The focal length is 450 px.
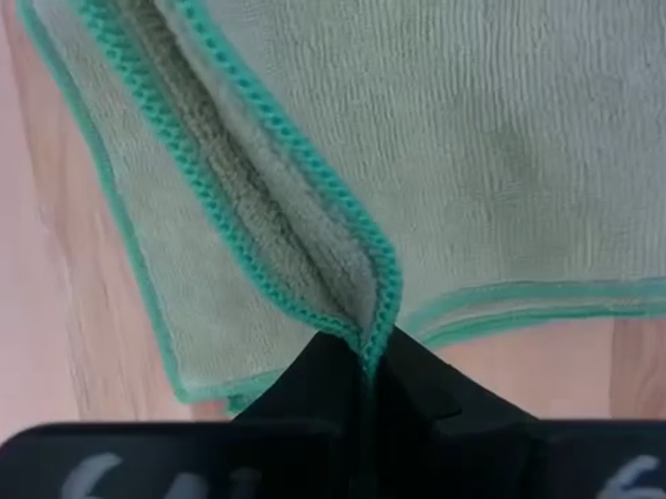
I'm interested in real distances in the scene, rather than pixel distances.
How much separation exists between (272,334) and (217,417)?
4.6 centimetres

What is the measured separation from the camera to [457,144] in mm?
151

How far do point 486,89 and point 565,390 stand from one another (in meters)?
0.117

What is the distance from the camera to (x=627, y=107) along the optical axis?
146 millimetres

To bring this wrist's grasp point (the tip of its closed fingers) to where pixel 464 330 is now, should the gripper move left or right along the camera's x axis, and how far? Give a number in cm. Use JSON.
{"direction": "right", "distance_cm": 4.4}

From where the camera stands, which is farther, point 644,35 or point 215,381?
point 215,381

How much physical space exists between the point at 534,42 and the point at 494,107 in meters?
0.022

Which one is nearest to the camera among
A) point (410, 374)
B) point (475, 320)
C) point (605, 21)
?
point (410, 374)

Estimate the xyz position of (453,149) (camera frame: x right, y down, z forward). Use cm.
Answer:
(4.0, -3.3, 15.1)

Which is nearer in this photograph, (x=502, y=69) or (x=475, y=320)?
(x=502, y=69)

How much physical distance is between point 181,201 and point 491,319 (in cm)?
12.2

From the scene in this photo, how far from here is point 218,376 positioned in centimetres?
17.8

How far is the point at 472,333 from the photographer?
17.2cm

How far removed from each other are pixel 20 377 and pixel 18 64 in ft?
0.410

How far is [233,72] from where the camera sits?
0.107 meters

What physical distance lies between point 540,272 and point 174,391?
14.8cm

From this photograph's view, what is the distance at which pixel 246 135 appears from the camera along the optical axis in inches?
4.36

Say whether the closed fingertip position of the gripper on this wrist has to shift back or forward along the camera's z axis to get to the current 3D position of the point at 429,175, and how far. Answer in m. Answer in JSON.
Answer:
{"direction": "forward", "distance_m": 0.044}

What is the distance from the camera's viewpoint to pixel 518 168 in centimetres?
15.1

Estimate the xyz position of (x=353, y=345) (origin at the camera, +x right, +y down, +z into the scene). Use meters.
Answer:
(0.004, 0.018, 0.086)

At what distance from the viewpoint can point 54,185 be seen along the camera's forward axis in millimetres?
163

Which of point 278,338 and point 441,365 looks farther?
point 278,338

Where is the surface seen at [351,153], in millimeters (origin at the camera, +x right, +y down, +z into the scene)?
(6, -32, 152)

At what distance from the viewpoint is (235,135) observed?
11.2cm

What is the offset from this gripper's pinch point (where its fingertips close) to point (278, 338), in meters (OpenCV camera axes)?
(-0.026, 0.014, 0.062)

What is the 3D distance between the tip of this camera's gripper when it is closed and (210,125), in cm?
6.4

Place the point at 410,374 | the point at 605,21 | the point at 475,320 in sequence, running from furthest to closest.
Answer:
the point at 475,320
the point at 605,21
the point at 410,374
